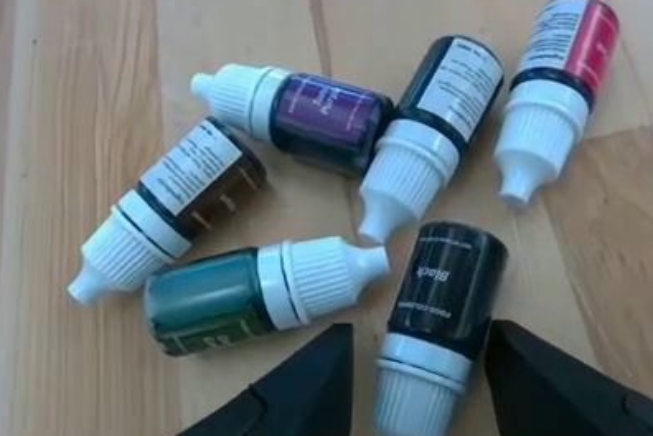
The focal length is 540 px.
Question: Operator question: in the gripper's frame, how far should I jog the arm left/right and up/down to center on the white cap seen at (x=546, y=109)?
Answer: Shift 2.4 centimeters to the right and 4.6 centimeters up.

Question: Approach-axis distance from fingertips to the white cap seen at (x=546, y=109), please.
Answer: Around 1.5 centimeters to go.

